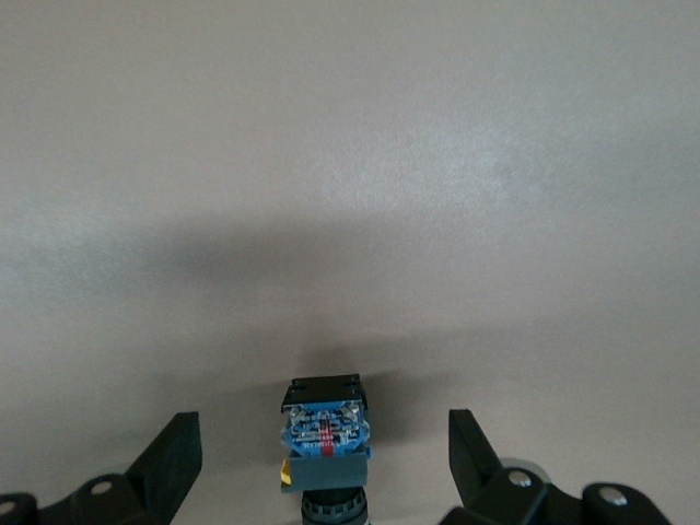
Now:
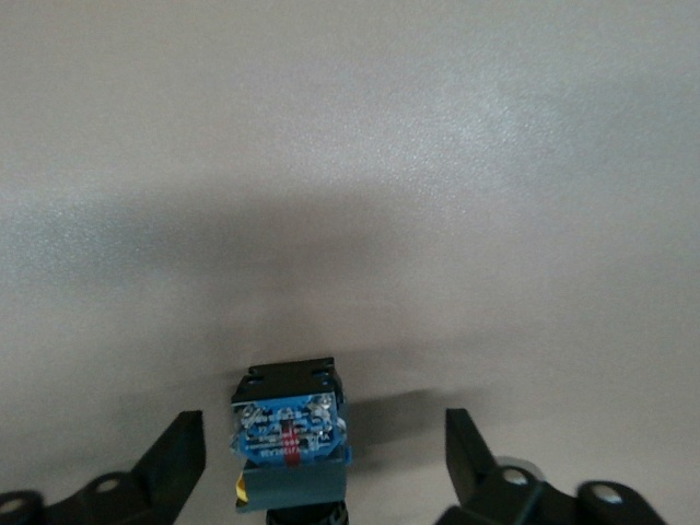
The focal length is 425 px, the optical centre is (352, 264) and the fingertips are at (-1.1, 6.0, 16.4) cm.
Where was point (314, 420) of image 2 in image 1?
[345, 420]
